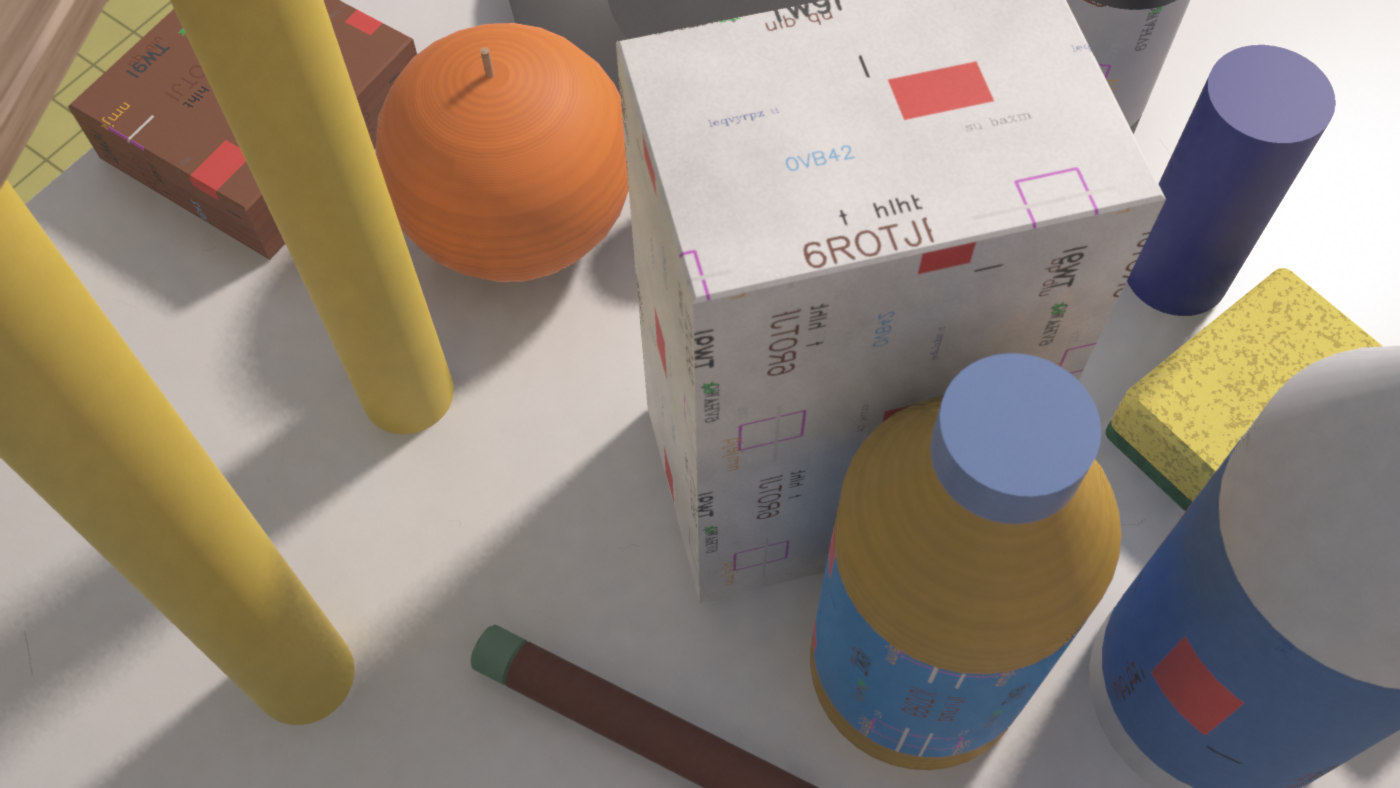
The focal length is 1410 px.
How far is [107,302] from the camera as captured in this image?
1.485 feet

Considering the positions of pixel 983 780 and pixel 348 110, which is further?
pixel 983 780

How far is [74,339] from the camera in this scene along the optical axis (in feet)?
0.729

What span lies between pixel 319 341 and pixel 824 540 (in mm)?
175

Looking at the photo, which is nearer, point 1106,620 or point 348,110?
point 348,110

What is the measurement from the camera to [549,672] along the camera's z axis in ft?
1.248

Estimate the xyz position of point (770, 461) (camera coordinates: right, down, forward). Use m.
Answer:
(0.016, 0.016, 0.329)

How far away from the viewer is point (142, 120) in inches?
17.75

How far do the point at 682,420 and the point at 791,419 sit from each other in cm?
3.0

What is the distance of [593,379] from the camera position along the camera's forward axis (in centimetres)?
43.8

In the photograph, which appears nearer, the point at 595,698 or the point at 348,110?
the point at 348,110

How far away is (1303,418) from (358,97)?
0.310 m

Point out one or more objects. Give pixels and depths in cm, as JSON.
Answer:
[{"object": "cylinder", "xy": [1230, 174], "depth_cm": 38.5}]

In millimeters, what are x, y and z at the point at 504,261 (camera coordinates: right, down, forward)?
(-58, -39, 416)

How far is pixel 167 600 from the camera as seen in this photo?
29.9cm

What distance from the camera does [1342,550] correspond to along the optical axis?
25.7cm

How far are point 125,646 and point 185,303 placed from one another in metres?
0.114

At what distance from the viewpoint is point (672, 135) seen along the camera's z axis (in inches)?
10.88
